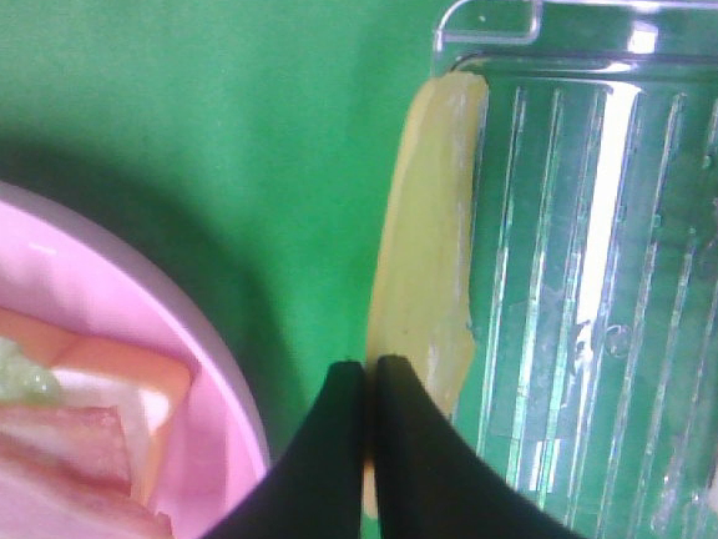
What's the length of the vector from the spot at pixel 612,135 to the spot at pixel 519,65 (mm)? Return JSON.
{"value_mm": 35}

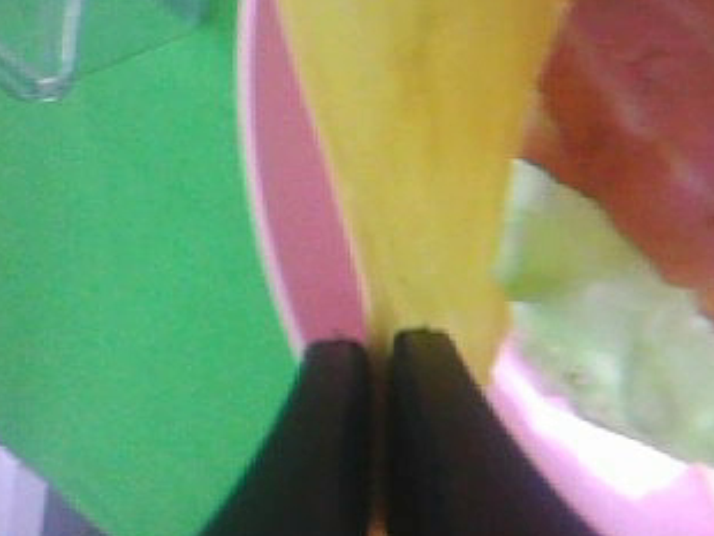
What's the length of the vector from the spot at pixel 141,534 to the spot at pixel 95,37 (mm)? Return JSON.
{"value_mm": 175}

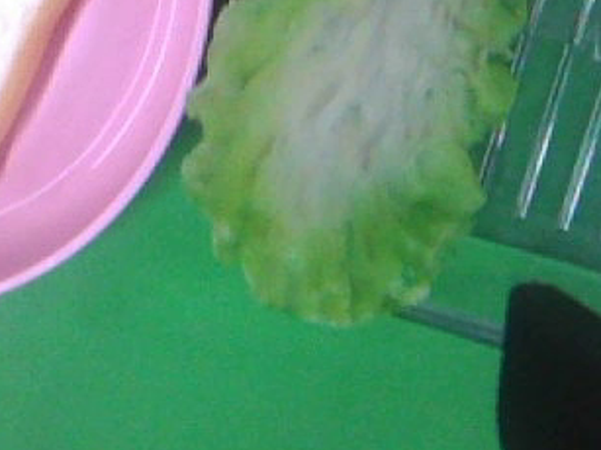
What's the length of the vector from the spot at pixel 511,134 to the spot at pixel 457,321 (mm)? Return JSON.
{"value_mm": 55}

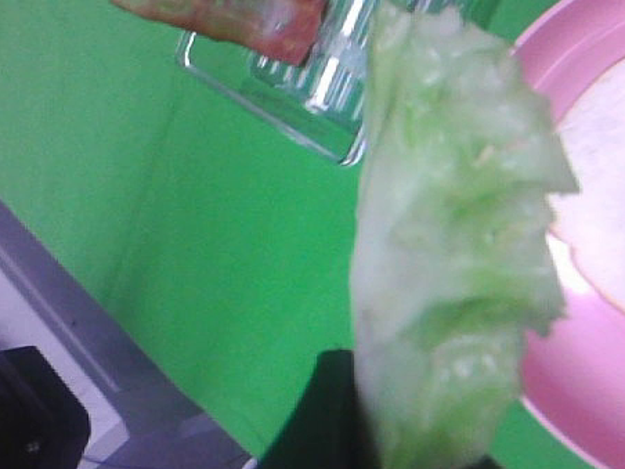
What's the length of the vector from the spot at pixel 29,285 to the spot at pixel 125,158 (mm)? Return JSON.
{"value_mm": 792}

